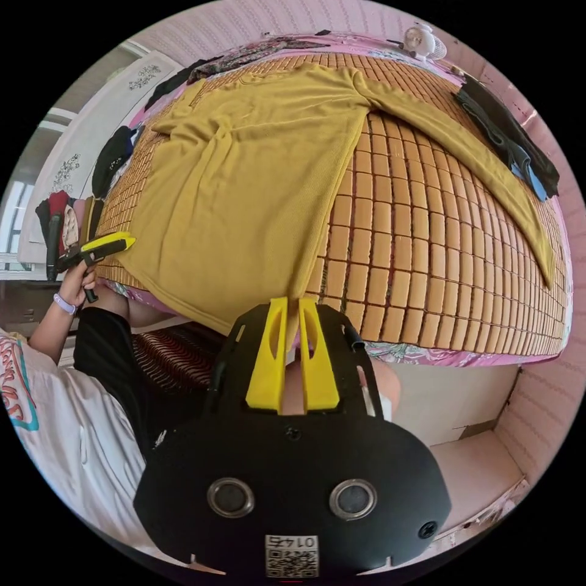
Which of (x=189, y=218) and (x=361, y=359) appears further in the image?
(x=189, y=218)

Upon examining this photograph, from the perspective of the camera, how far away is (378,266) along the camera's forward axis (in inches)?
6.03

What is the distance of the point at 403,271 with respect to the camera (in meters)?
0.15

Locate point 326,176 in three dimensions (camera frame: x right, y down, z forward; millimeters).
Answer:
(31, -120, 142)

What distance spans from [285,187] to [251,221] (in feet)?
0.16

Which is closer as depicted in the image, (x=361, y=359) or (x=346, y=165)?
(x=361, y=359)

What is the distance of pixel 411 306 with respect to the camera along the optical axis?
0.15 m

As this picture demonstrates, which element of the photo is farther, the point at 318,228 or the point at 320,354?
the point at 318,228

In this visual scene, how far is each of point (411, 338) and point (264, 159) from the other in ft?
0.84

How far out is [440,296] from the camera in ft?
0.45

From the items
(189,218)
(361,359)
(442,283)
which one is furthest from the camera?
(189,218)

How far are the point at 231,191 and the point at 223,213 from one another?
0.03m

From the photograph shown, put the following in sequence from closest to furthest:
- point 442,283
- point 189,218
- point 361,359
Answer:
point 361,359
point 442,283
point 189,218

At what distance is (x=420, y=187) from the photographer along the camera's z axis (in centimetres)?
13.7

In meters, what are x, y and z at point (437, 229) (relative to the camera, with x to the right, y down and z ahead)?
(0.152, -0.074, 0.136)

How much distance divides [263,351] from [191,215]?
0.20m

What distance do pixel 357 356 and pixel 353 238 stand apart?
12.3 centimetres

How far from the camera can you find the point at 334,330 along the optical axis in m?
0.09

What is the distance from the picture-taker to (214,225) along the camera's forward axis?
0.556ft

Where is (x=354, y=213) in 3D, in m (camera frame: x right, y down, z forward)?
(0.061, -0.087, 0.156)

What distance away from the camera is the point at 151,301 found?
0.830ft

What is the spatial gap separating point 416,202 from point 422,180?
3.7 centimetres

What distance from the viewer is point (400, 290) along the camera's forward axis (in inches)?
5.86
